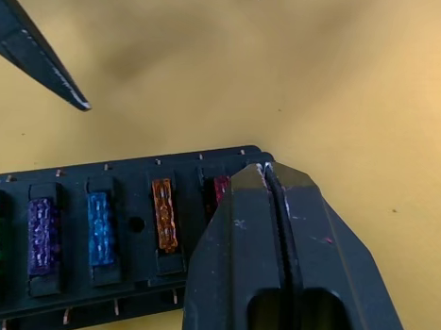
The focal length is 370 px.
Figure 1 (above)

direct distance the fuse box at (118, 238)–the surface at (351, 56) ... 0.117 metres
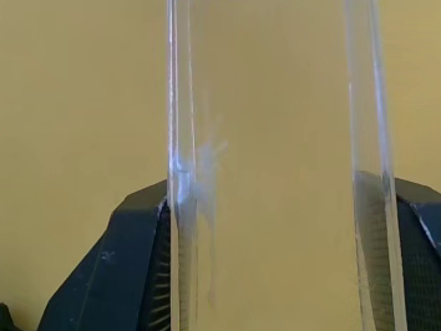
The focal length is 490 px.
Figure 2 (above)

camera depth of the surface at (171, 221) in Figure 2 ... 0.081 metres
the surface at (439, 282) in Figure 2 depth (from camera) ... 0.066 metres
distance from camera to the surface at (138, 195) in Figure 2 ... 0.085 metres
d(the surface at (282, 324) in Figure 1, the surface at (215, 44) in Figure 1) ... 0.125 metres
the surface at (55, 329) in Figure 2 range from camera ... 0.061 metres
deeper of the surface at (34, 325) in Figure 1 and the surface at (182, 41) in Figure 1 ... the surface at (182, 41) in Figure 1
